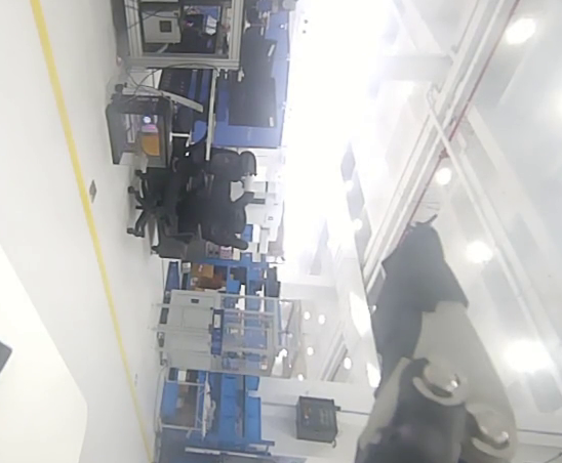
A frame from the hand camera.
What depth would a depth sensor at the camera report for the point at x=112, y=329? Measure in m. Tell me briefly.
Answer:
The point at x=112, y=329 is at a depth of 3.51 m.
Is it more than 6.5 m from the camera to the point at x=121, y=444? Reply YES or NO.
Answer:
NO
Depth check: which is nearer the camera, the point at x=339, y=207 or the point at x=114, y=76? Use a full sentence.
Answer:
Looking at the point at x=339, y=207 and the point at x=114, y=76, the camera sits closer to the point at x=114, y=76.
Based on this photo, what's the distance between the point at x=136, y=316 and the point at x=525, y=10? Measure in m. Use a full sentence.
Answer:
The distance separating the point at x=136, y=316 and the point at x=525, y=10 is roughly 5.69 m.
Give me the range from the camera to the point at x=136, y=316. Measure in m. Use a full sentence.
Answer:
Along the camera's viewing axis, the point at x=136, y=316 is 4.48 m out.
Looking at this photo, what's the depth of the point at x=525, y=10? Measure in m. Use a full sentence.
Answer:
The picture puts the point at x=525, y=10 at a depth of 6.07 m.
